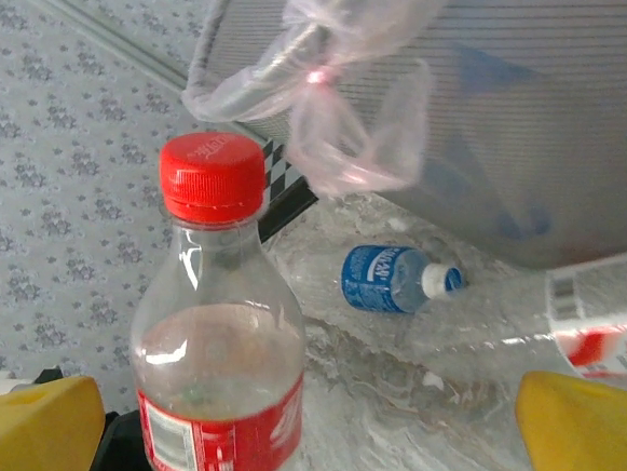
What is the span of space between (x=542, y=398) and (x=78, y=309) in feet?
2.54

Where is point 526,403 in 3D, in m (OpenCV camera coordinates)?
(0.046, 0.037, 0.092)

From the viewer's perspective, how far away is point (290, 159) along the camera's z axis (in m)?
0.13

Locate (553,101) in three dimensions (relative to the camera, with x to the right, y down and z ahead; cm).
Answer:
(9.8, -5.5, 17.3)

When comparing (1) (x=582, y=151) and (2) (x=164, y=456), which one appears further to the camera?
(1) (x=582, y=151)

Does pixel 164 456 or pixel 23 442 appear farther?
pixel 164 456

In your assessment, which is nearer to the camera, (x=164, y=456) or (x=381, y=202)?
(x=164, y=456)

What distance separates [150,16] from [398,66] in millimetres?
723

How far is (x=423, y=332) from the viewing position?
0.32m

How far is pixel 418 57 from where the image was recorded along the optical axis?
0.466 feet

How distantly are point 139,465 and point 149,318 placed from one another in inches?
6.07

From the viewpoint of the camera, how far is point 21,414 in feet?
0.23

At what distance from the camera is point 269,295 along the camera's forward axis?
0.14 metres

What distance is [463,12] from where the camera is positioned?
5.48 inches

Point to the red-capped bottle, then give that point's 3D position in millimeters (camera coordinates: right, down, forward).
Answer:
[216, 342], at (-31, 34, 134)

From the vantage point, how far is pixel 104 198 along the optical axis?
2.452 feet

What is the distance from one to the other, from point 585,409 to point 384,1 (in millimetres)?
112

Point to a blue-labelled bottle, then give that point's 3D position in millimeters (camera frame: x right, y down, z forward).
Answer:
[391,280], at (69, 40, 376)

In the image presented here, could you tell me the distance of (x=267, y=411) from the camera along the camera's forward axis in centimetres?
14.4
